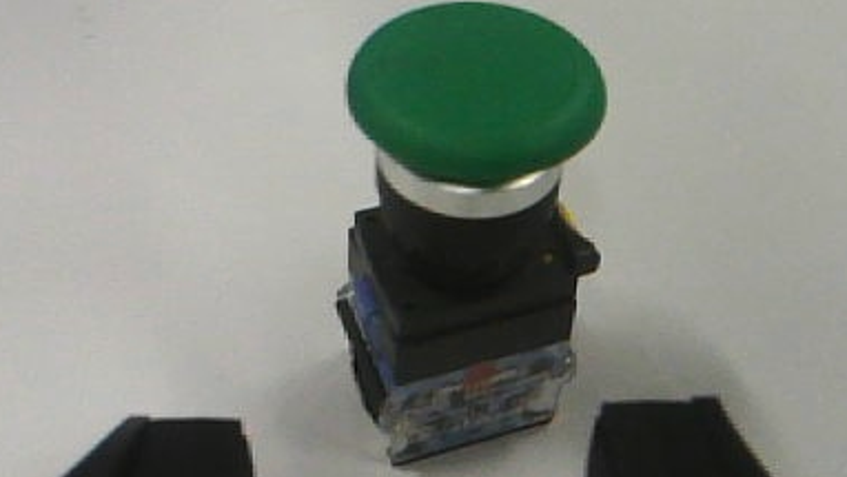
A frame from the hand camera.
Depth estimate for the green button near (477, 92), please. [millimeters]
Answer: roughly 160 mm
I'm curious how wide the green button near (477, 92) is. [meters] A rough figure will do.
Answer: roughly 0.04 m
